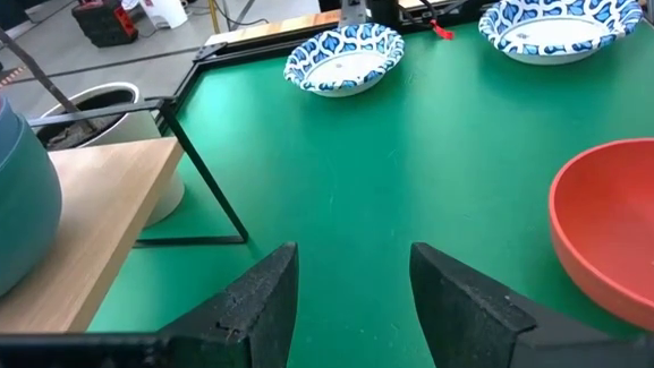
Between the blue bowl located at [1, 214] and the spot at [192, 28], which is nearer the lens?
blue bowl located at [1, 214]

What's the depth to the spot at [25, 24]? Answer in centimeters. Digits only.
471.3

Is the spot at [196, 236] at less than 20 cm from the camera? Answer yes or no.
no

What's the camera's distance to the spot at [133, 137]? Answer in centimeters. Digits only.
37.7

What's the z-distance of the spot at [69, 31] from the camera? Answer in centimeters. Digits only.
437.9

Compute the depth of the spot at [571, 171] in camera coordinates. Answer in centimeters. Digits only.
28.6

Depth reading at the spot at [228, 108]? Answer in centimeters. Digits only.
60.4

